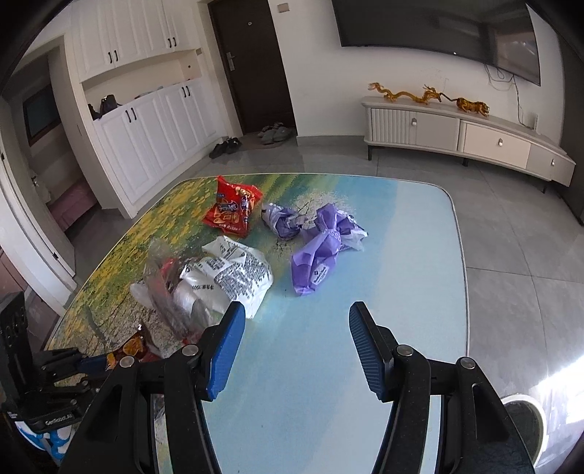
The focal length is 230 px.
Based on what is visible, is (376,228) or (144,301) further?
(376,228)

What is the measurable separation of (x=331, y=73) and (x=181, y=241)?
63.67 inches

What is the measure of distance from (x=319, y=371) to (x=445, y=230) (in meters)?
0.21

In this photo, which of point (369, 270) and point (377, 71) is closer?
point (369, 270)

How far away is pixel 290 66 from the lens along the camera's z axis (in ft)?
4.28

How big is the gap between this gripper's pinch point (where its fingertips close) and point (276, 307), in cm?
7.9

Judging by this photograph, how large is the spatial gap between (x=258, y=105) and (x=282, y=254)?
257.6 centimetres

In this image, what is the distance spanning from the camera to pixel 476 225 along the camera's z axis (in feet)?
2.65

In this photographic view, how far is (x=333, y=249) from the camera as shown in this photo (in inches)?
7.69

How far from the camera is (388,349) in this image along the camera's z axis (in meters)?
0.07

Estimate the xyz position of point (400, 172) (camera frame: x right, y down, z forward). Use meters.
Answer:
(0.636, -0.468, 1.224)

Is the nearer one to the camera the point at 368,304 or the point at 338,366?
the point at 338,366

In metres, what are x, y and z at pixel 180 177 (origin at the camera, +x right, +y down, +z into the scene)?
(-1.129, -0.687, 1.902)

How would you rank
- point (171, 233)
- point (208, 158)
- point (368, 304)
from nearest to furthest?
1. point (368, 304)
2. point (171, 233)
3. point (208, 158)

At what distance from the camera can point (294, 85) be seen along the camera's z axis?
1430 millimetres

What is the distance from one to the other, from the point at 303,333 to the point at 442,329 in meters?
0.12

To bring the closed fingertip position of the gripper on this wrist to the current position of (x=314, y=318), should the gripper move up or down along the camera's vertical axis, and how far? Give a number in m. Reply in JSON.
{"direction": "down", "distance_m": 0.024}

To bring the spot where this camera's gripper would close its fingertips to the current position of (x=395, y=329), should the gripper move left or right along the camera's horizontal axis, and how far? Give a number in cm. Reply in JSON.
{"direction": "right", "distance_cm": 7.9}

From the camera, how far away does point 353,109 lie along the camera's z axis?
4.592 feet

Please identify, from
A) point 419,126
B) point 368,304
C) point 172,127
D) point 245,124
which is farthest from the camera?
point 245,124

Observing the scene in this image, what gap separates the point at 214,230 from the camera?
0.31 metres

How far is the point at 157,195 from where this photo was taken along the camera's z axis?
1.73 metres

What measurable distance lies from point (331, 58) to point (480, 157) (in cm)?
122.0

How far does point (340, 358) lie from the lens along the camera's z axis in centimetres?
15.8

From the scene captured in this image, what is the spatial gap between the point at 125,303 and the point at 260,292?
0.22m

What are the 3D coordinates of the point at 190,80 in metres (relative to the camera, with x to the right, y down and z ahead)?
(-1.138, -1.792, 1.702)

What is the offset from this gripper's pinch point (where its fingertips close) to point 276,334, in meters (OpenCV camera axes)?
(-0.019, 0.037, 0.054)
